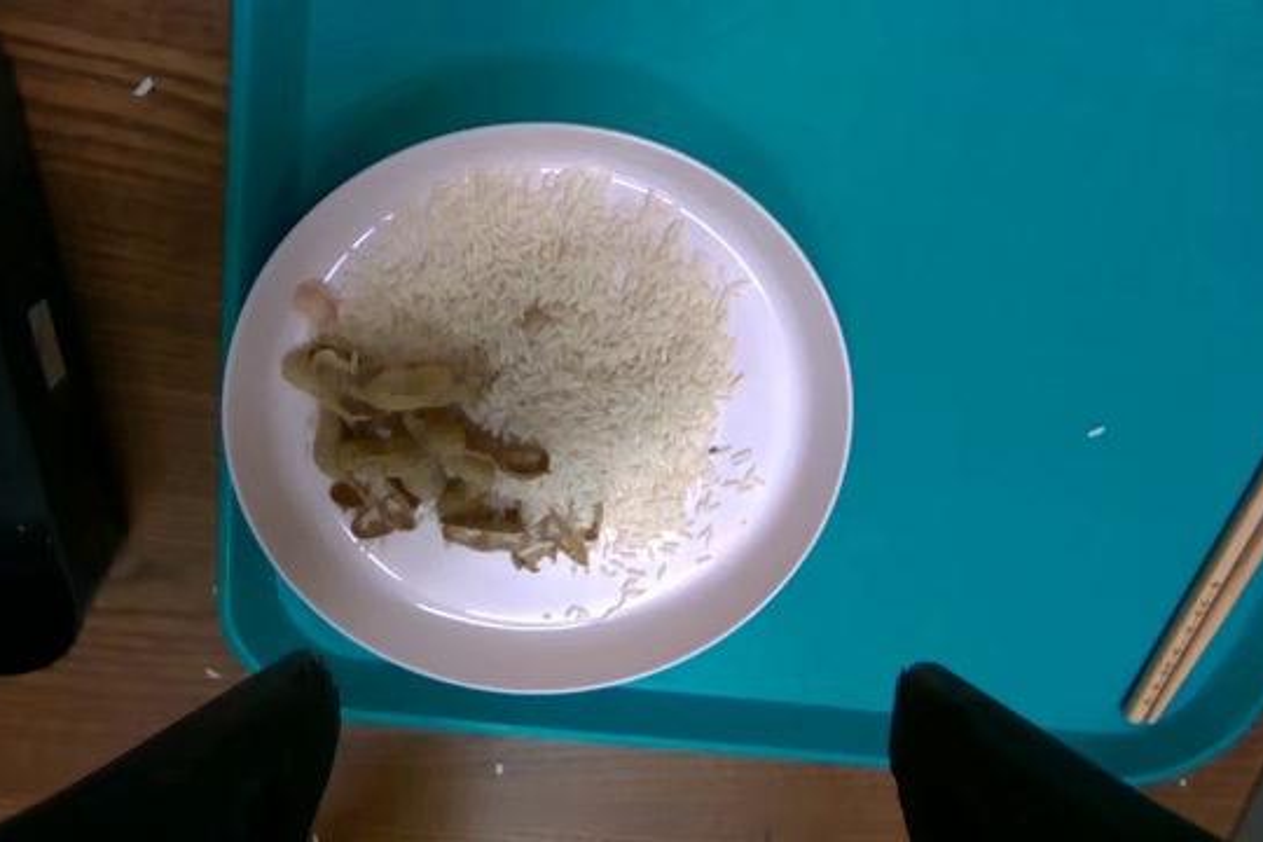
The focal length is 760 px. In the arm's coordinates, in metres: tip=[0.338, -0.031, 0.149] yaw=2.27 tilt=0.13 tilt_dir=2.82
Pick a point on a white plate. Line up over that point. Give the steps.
White plate: pixel (461, 618)
Spot straight below the gripper: (564, 361)
Error right in the image ≈ -0.037 m
Error up in the image ≈ -0.097 m
Image right, in the arm's axes = (cos(yaw), sin(yaw)) = (cos(2.27), sin(2.27)) = (-0.644, 0.765)
Image up, in the arm's axes = (-sin(yaw), cos(yaw)) = (-0.765, -0.644)
Move = error right × image right + error up × image up = -0.037 × (-0.644, 0.765) + (-0.097) × (-0.765, -0.644) = (0.098, 0.034) m
New position = tip + move = (0.338, -0.031) + (0.098, 0.034) = (0.436, 0.003) m
Length of the move = √(0.098² + 0.034²) = 0.104 m
Already lined up (within 0.02 m)? 0.104 ≥ 0.02, so no
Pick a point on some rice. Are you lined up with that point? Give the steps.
Rice: pixel (529, 281)
Spot straight below the gripper: (564, 361)
Error right in the image ≈ -0.010 m
Error up in the image ≈ 0.023 m
Image right, in the arm's axes = (cos(yaw), sin(yaw)) = (cos(2.27), sin(2.27)) = (-0.644, 0.765)
Image up, in the arm's axes = (-sin(yaw), cos(yaw)) = (-0.765, -0.644)
Move = error right × image right + error up × image up = -0.010 × (-0.644, 0.765) + 0.023 × (-0.765, -0.644) = (-0.011, -0.022) m
New position = tip + move = (0.338, -0.031) + (-0.011, -0.022) = (0.327, -0.053) m
Length of the move = √((-0.011)² + (-0.022)²) = 0.025 m
Lined up (within 0.02 m)? 0.025 ≥ 0.02, so no
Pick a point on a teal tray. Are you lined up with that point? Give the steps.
Teal tray: pixel (1053, 174)
Spot straight below the gripper: (564, 361)
Error right in the image ≈ 0.150 m
Error up in the image ≈ 0.052 m
Image right, in the arm's axes = (cos(yaw), sin(yaw)) = (cos(2.27), sin(2.27)) = (-0.644, 0.765)
Image up, in the arm's axes = (-sin(yaw), cos(yaw)) = (-0.765, -0.644)
Move = error right × image right + error up × image up = 0.150 × (-0.644, 0.765) + 0.052 × (-0.765, -0.644) = (-0.136, 0.081) m
New position = tip + move = (0.338, -0.031) + (-0.136, 0.081) = (0.202, 0.050) m
Length of the move = √((-0.136)² + 0.081²) = 0.158 m
Lined up (within 0.02 m)? 0.158 ≥ 0.02, so no
